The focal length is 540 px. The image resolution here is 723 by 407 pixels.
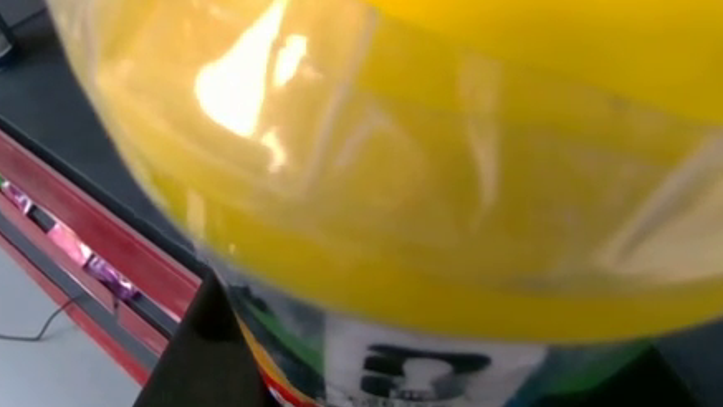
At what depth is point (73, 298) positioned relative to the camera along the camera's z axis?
1.23 metres

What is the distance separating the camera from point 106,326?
1176mm

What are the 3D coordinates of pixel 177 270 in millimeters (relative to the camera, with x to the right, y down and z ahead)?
(-110, 40, 321)

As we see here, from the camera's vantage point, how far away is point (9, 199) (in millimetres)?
930

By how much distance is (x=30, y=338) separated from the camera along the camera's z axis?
1.30 metres

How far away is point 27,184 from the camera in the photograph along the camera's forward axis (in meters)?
0.41

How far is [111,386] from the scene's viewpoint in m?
1.22

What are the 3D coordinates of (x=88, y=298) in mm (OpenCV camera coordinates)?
(-624, 217, 1217)

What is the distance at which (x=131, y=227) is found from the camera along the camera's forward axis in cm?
34.4

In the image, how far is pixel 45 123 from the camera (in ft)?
1.36

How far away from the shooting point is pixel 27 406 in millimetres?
1218

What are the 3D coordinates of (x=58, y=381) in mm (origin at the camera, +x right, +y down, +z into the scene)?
(-706, 414, 1240)
